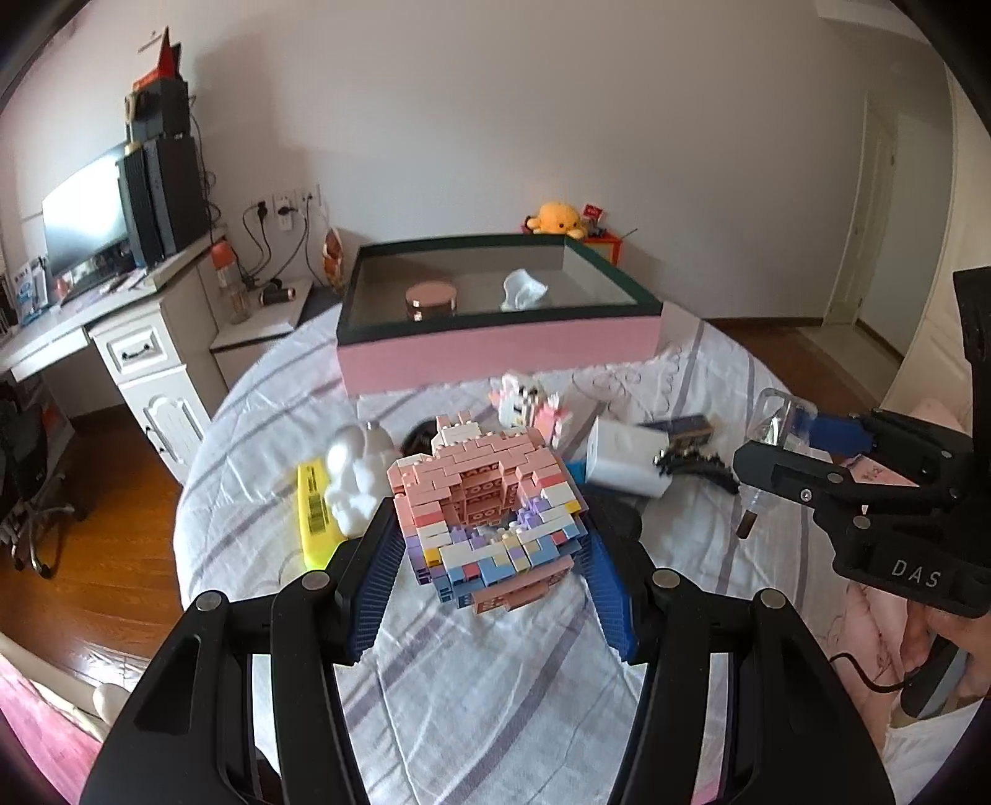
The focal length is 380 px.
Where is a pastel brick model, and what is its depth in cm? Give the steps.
Location: (487, 513)
Opposite edges: (403, 536), (571, 481)
Span in the image = sqrt((571 - 403)^2 + (536 - 481)^2) = 177 px
Actual span: about 4.8 cm
Depth = focal length * actual span / span in the image = 380 * 4.8 / 177 = 10.3 cm
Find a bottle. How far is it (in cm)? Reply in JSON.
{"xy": [228, 278], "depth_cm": 89.3}
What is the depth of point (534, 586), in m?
0.10
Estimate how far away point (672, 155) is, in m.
1.23
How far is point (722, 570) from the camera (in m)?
0.17
